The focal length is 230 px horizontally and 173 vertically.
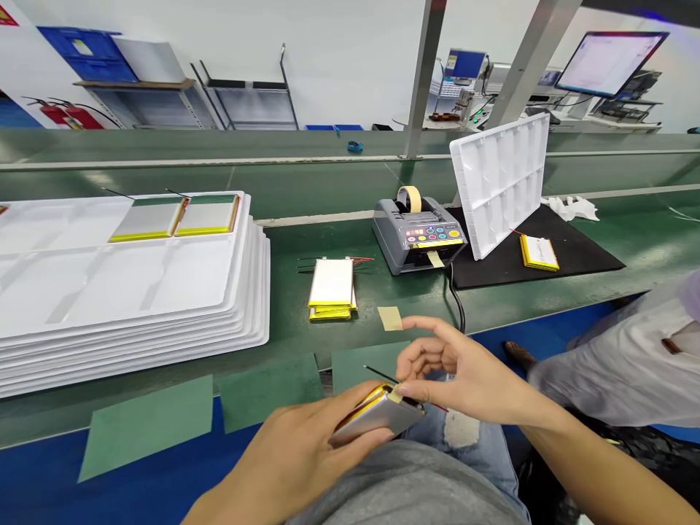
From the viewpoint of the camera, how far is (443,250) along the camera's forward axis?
14.25 inches

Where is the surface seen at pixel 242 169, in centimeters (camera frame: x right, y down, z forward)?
(-33.6, -39.7, 80.3)

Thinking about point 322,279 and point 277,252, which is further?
point 277,252

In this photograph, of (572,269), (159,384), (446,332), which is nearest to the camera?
(446,332)

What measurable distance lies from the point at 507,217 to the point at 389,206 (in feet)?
1.027

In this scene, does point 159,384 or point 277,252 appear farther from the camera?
point 277,252

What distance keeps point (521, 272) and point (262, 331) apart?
0.503m

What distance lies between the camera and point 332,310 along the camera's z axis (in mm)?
371

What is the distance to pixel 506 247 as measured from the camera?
0.480 m

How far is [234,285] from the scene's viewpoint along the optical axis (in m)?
0.307

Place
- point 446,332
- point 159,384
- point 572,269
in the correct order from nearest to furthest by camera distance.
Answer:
1. point 446,332
2. point 159,384
3. point 572,269

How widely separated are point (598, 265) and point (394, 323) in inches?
23.13

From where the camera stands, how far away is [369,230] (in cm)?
55.2

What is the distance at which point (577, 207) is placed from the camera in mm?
603

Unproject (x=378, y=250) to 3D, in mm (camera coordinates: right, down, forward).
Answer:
(65, -34, 499)

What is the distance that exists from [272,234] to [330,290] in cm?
26.9

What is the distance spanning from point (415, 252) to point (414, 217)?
0.090 m

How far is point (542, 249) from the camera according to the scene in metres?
0.450

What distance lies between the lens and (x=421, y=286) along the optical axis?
1.407ft

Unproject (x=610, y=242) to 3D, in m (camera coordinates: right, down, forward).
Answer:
(0.699, -0.070, 0.503)

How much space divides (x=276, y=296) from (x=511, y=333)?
1355 millimetres

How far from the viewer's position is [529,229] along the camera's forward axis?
529 mm

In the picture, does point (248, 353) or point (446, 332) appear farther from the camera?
point (248, 353)
